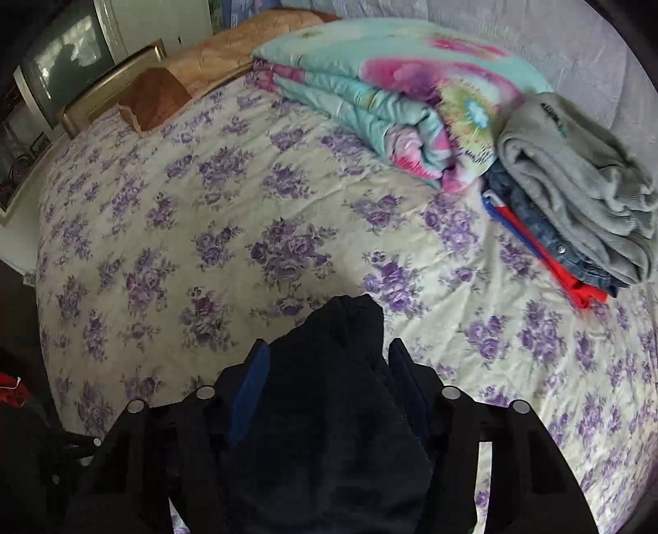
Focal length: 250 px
Find the rolled quilt. Give the pixel, then the depth in centimetres. If something is missing from the image, reply skip.
x=391, y=102, 20.5 centimeters
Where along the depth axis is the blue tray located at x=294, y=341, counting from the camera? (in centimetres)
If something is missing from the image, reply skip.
skip
